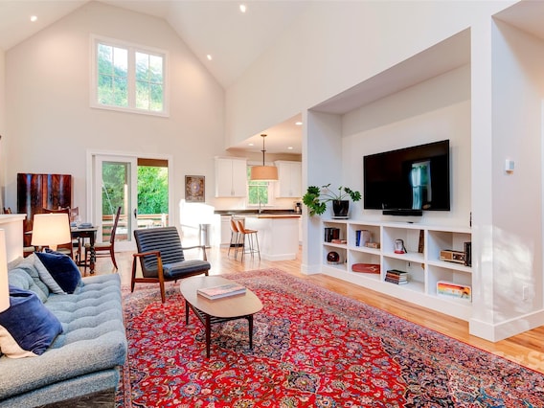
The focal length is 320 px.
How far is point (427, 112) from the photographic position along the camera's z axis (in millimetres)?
4042

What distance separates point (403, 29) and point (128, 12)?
7070mm

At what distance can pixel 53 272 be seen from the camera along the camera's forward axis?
2897 mm

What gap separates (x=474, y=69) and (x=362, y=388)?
279 cm

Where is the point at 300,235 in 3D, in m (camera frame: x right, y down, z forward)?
(0.85, 0.93, 9.44)

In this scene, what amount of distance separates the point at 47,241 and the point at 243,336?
6.92ft

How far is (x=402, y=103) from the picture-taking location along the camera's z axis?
4404 mm

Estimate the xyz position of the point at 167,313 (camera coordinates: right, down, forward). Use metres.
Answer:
(-1.11, 1.17, 3.44)

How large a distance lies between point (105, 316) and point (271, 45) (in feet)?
19.1

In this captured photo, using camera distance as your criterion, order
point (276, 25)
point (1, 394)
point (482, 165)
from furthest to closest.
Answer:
point (276, 25) → point (482, 165) → point (1, 394)

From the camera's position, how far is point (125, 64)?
7.85 metres

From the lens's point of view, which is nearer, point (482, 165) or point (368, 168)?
point (482, 165)

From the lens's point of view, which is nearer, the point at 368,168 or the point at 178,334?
the point at 178,334

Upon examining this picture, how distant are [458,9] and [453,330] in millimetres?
2969

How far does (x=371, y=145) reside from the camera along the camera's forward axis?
497cm

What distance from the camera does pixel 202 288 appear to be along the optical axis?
2.99 metres

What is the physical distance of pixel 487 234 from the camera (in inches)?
106

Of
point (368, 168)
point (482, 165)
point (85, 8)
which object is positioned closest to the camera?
point (482, 165)

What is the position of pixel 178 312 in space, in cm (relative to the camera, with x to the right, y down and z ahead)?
(-100, 117, 347)

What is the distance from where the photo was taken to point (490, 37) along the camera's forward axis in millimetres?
2656

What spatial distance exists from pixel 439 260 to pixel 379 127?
222cm

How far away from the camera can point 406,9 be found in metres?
3.37
